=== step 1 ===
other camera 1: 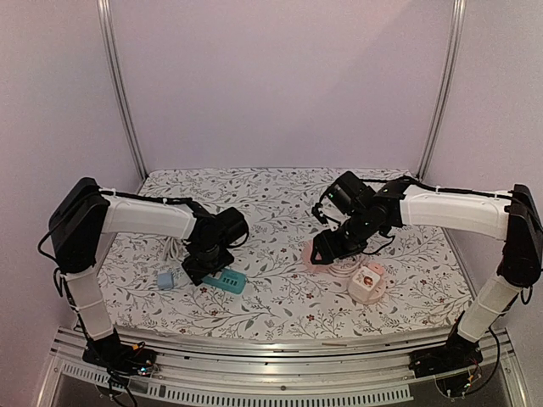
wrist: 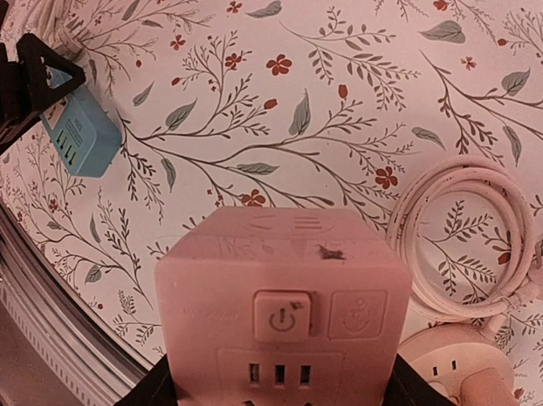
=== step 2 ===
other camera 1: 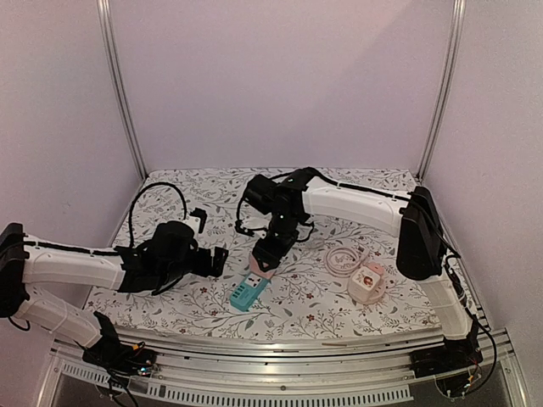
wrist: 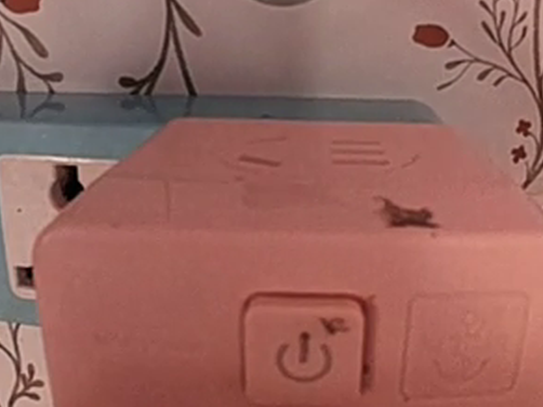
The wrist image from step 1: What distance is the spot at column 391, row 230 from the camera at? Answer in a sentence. It's roughly 17.4 cm from the lens.
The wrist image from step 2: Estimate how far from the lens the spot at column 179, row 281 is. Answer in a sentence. The camera is 6.4 cm from the spot at column 179, row 281.
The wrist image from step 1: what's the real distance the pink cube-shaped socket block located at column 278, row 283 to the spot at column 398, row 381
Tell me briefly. Roughly 4.4 cm.
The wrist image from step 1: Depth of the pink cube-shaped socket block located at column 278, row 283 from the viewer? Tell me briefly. Maybe 6.1 cm.
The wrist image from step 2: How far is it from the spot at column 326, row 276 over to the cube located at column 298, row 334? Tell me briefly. 0.7 cm or so.
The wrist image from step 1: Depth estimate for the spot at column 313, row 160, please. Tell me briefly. 18.9 cm, roughly.
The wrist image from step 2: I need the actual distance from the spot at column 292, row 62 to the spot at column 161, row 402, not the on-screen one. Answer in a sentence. The distance is about 9.5 cm.
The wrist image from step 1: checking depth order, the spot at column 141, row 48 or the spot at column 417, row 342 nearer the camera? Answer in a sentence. The closer one is the spot at column 417, row 342.
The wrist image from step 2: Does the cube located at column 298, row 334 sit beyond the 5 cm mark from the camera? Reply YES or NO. YES
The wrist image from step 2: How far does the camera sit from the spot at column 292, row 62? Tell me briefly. About 14.4 cm.
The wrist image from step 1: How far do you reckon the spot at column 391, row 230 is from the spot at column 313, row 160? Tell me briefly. About 6.7 cm.
